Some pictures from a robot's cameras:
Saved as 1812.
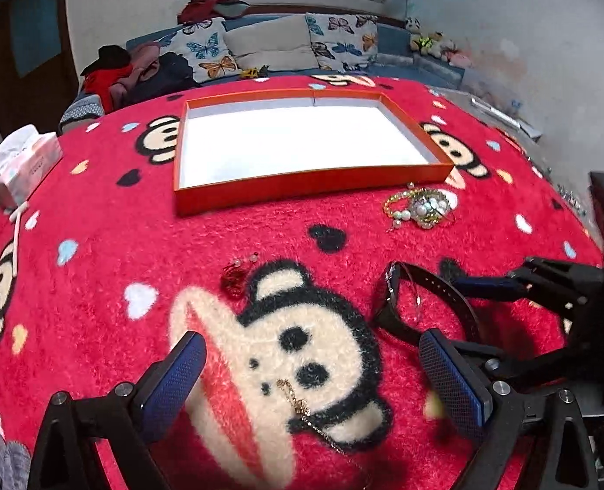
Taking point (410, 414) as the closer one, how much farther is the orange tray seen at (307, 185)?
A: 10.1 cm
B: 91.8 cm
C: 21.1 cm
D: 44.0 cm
A

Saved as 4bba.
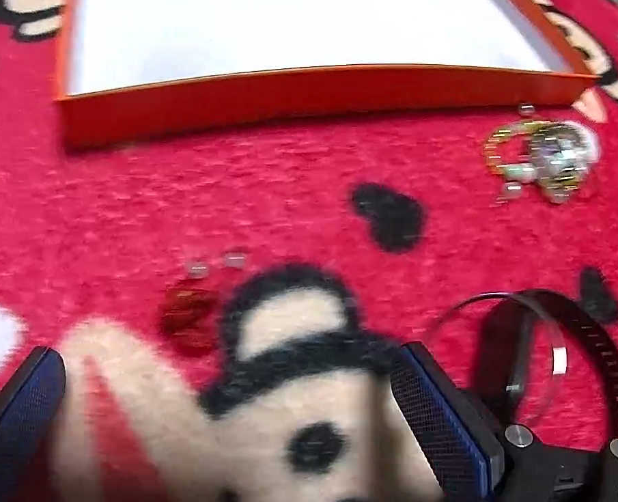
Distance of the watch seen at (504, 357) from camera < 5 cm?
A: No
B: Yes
A

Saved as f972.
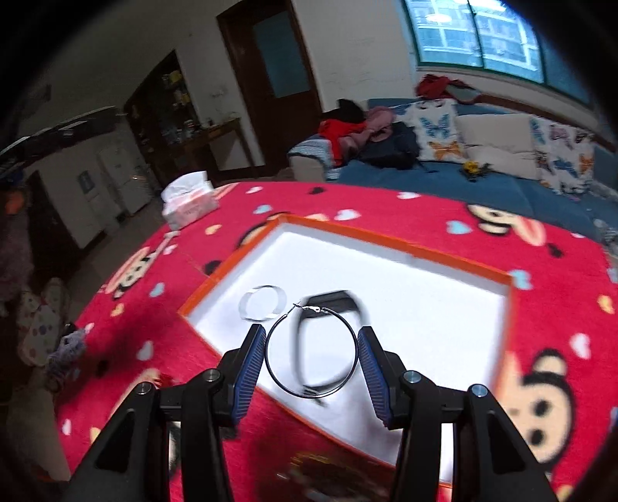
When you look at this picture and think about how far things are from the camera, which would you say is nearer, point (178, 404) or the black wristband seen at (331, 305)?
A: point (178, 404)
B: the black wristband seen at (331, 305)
A

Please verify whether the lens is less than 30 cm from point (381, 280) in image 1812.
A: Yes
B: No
A

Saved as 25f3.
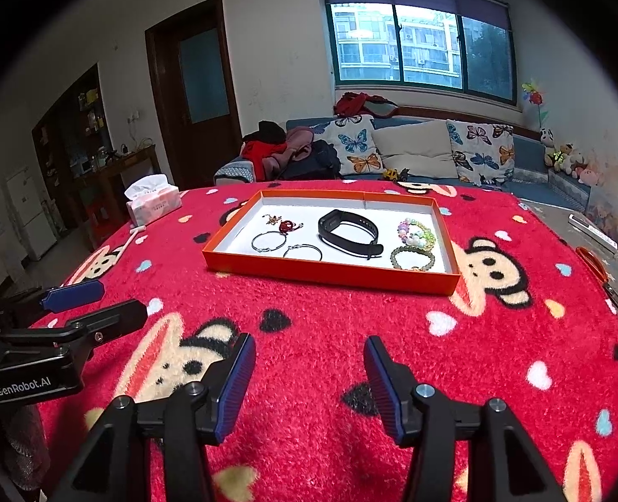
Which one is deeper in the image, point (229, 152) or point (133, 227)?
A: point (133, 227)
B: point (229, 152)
B

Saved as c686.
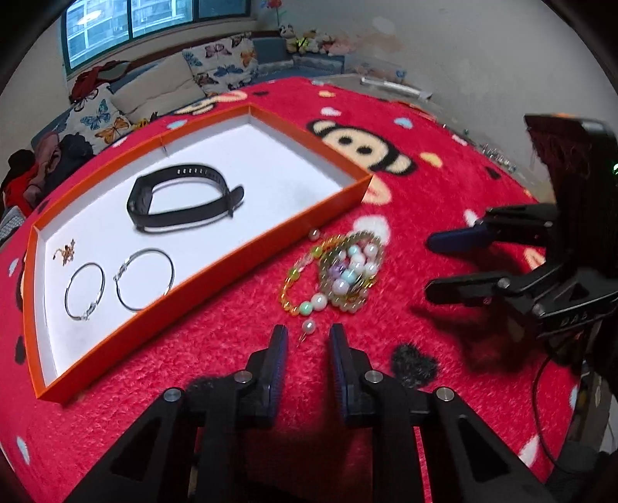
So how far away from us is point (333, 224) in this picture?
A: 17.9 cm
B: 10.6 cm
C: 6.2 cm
A

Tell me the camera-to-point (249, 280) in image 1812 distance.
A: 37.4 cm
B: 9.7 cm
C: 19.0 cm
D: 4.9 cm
C

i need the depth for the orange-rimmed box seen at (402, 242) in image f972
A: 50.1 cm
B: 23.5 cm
B

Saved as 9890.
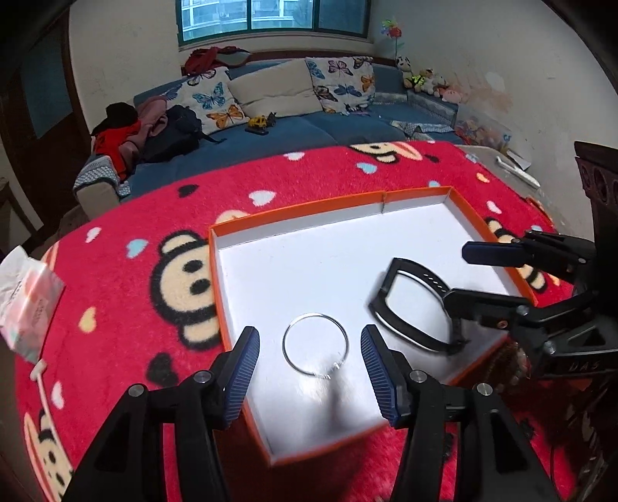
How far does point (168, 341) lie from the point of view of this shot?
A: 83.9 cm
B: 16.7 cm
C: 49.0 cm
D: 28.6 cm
B

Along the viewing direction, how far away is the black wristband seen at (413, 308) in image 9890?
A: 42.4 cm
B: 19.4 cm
B

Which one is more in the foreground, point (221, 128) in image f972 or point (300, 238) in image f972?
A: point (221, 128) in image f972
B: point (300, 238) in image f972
B

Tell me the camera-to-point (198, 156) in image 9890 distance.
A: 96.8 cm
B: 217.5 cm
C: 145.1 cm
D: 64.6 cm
A

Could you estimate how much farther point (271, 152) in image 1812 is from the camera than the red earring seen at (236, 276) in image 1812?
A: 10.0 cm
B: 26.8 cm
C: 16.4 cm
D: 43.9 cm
A

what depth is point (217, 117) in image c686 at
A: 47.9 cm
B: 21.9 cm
B

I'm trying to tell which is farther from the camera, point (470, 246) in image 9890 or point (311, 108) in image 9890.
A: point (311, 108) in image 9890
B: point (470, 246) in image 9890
A

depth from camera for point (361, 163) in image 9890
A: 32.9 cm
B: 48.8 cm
A

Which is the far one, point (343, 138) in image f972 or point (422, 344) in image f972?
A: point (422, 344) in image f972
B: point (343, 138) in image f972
B

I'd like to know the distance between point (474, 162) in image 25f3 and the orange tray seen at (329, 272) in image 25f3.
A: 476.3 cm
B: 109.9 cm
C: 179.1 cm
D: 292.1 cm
C

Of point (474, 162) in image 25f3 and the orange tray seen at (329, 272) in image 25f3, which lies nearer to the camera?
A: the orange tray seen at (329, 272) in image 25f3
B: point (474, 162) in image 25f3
A

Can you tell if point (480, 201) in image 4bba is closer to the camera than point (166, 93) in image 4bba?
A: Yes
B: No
B

